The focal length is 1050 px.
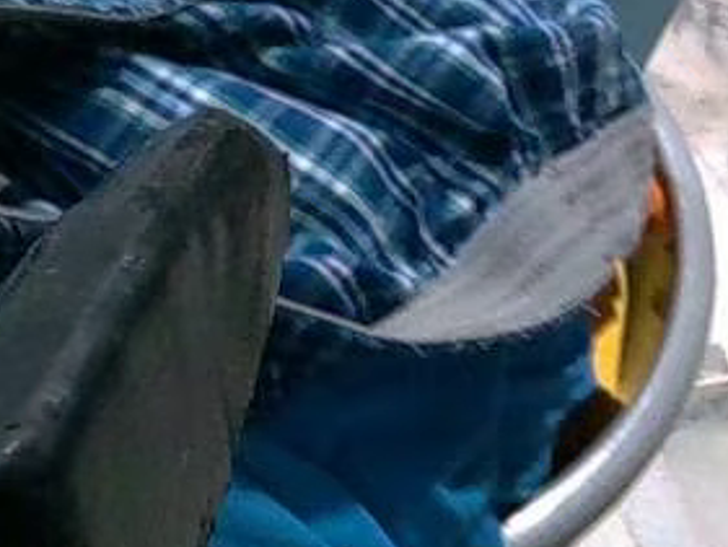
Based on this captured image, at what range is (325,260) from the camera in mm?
247

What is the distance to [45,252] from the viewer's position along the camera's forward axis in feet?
0.250

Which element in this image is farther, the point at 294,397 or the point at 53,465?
the point at 294,397

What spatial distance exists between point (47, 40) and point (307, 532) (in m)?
0.126

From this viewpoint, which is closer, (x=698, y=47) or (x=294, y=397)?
(x=294, y=397)

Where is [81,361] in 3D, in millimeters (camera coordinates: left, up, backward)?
(16, -5, -66)

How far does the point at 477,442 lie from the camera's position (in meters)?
0.260

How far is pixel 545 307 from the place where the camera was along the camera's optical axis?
0.249 m

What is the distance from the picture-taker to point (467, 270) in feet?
0.854

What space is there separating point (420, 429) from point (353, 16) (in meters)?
0.114

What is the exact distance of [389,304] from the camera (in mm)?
256

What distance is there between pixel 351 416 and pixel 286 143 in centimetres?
6.6

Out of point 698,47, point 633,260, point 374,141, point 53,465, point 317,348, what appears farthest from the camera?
point 698,47

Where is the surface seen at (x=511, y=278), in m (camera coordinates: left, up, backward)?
(-0.036, -0.001, -0.255)

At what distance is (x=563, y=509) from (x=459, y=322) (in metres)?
0.092

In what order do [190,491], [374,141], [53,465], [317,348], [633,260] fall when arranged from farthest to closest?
1. [633,260]
2. [374,141]
3. [317,348]
4. [190,491]
5. [53,465]

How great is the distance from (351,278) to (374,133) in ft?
0.131

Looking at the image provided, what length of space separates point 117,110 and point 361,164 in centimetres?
5.8

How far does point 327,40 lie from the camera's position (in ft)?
0.908

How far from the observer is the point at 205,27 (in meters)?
0.268

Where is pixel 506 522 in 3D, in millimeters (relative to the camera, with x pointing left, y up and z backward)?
(-41, -70, -300)

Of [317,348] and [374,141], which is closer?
[317,348]

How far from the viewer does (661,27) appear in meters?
0.519
